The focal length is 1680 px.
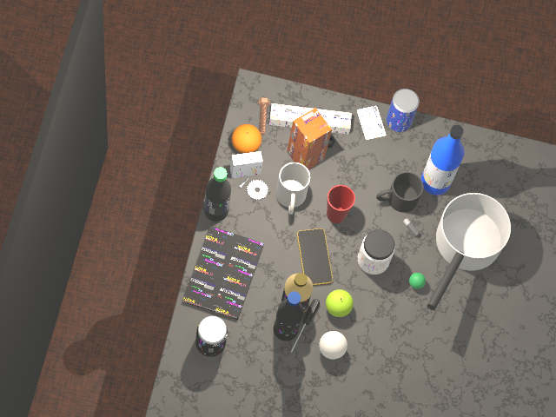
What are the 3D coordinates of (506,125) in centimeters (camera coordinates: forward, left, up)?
(509.1, -69.0, 25.1)

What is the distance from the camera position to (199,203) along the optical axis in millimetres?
4917

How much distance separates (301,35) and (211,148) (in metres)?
0.474

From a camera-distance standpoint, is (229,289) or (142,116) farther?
(142,116)

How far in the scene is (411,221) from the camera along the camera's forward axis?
4.157m

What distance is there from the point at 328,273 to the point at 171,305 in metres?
0.839

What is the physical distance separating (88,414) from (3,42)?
1.187m

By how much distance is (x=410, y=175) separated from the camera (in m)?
4.131

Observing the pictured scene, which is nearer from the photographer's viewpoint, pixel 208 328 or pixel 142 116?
pixel 208 328

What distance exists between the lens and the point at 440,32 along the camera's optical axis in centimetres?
519.4

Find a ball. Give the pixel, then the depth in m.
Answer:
(333,345), 3.953 m

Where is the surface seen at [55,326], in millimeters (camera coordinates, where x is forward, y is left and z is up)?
(4743, 628, -332)

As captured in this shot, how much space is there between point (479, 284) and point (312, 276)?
410 millimetres

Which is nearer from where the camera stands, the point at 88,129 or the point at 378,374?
the point at 378,374

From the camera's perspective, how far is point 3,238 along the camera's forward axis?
4829 millimetres

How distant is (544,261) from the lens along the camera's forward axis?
13.599 feet

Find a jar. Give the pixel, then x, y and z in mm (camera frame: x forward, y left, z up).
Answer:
(211,336), at (3893, 154, -297)

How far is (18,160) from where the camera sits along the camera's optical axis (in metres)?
4.923

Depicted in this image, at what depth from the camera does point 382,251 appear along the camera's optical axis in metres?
3.999
